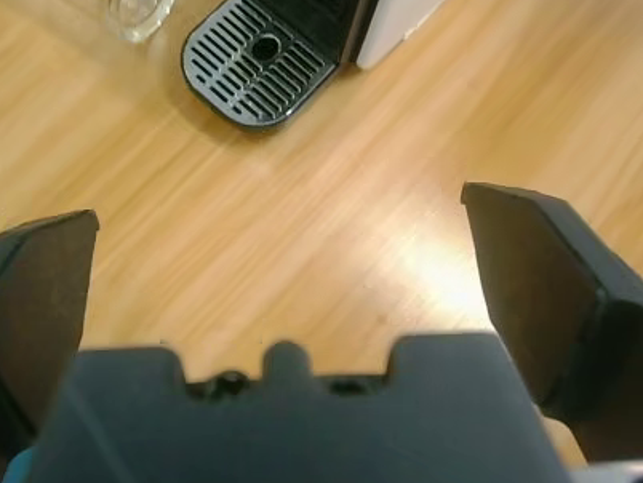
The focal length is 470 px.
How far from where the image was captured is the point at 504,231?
10.4cm

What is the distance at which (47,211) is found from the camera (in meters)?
0.282

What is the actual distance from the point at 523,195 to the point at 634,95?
33.9 centimetres

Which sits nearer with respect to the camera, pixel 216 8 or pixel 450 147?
pixel 216 8

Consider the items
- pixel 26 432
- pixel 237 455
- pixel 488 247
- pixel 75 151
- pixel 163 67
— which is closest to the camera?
pixel 237 455

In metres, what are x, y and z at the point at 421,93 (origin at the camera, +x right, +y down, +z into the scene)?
(0.069, -0.103, 0.341)

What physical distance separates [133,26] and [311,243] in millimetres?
192

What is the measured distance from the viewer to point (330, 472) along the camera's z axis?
4.5cm

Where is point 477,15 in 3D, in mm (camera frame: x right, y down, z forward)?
(113, -165, 362)

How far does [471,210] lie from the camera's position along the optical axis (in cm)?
11.7

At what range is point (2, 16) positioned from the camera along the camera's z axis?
0.304 m

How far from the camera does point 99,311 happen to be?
0.902ft

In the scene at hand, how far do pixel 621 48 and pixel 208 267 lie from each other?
0.342 meters

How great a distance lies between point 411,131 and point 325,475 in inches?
12.22

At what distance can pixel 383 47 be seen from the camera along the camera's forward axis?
0.317 m

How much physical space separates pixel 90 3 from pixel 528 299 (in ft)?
1.121

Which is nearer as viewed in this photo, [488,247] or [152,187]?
[488,247]

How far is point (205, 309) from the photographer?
285mm

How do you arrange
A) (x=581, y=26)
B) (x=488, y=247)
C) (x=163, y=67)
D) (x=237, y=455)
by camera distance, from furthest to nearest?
(x=581, y=26), (x=163, y=67), (x=488, y=247), (x=237, y=455)

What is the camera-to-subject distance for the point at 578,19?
1.228 ft

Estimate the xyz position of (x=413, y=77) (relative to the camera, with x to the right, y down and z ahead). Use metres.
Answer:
(0.064, -0.115, 0.343)

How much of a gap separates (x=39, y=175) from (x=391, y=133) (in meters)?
0.232

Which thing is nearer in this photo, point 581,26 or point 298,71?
point 298,71
